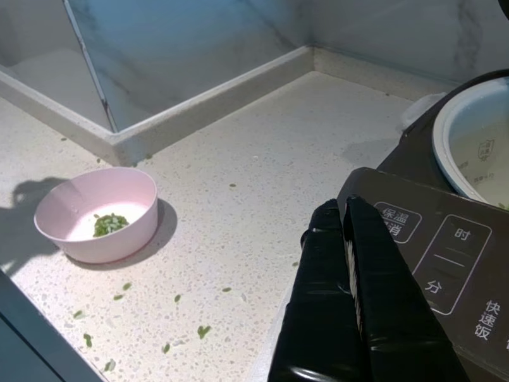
<question>If the image is split into two equal columns numbered 0 and 1 from the right, which holds the pale pink bowl at <115, 190>, column 1 or column 0? Return JSON.</question>
<answer>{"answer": "column 1"}</answer>
<question>Is the pale pink bowl at <115, 190> closer to the image's right edge than to its left edge? Return JSON.</question>
<answer>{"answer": "no"}</answer>
